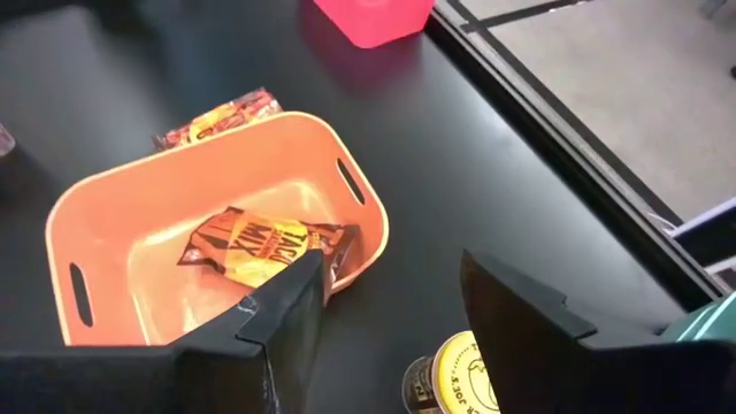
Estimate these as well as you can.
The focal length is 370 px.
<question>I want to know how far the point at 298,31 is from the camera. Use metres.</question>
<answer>Close to 0.481 metres.</answer>
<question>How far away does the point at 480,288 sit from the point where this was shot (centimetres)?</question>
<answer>About 9.3 centimetres.</answer>
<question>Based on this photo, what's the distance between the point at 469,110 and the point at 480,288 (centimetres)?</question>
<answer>Around 38.0 centimetres, point to point.</answer>
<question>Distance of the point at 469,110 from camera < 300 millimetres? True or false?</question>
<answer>false</answer>
